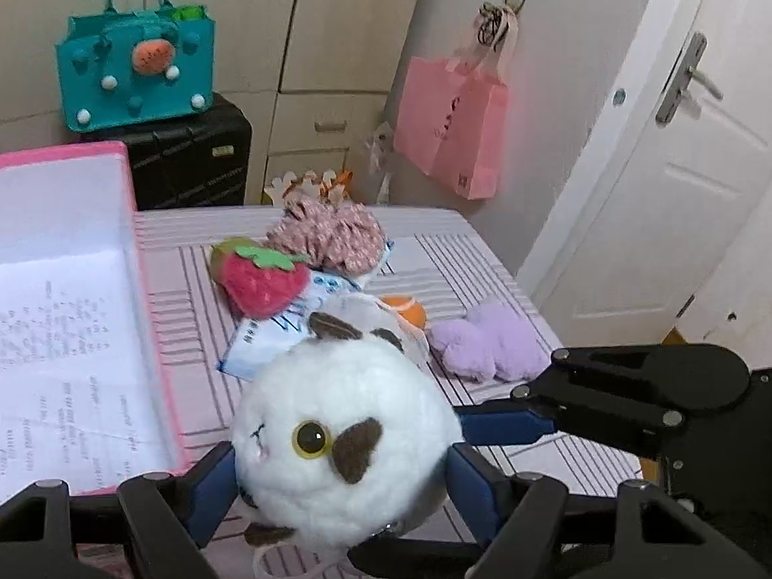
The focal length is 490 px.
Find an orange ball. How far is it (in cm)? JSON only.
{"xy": [404, 310], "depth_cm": 38.4}
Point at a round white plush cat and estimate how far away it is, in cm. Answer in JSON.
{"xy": [345, 442], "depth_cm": 13.2}
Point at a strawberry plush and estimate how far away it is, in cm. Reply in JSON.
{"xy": [262, 280], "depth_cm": 36.0}
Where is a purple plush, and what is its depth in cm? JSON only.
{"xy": [490, 349], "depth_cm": 39.1}
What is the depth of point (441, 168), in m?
1.058
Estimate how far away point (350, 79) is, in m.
1.199
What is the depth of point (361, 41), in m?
1.118
